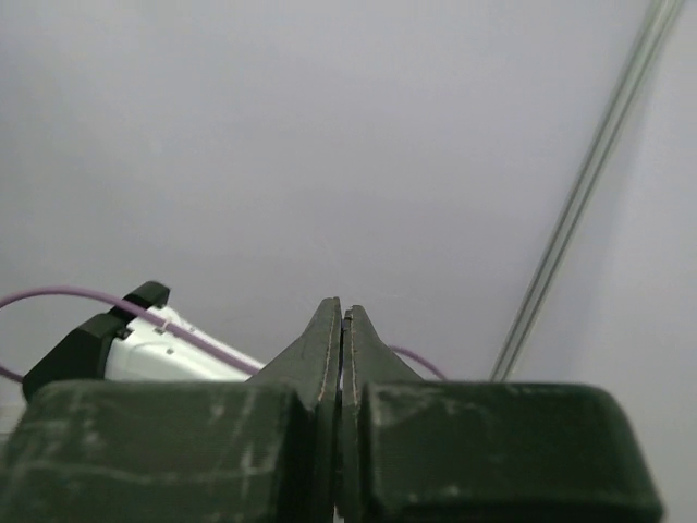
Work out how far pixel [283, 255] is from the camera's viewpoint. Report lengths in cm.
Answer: ~74.8 centimeters.
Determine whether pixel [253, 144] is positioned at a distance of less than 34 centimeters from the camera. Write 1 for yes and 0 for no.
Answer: 0
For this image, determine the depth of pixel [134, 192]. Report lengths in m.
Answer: ~0.653 meters.
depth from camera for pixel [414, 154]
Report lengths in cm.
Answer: ~71.2 centimeters.
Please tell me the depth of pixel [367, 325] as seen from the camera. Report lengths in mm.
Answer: ~119 millimeters.
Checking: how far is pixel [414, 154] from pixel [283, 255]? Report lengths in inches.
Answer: ~11.1 inches.
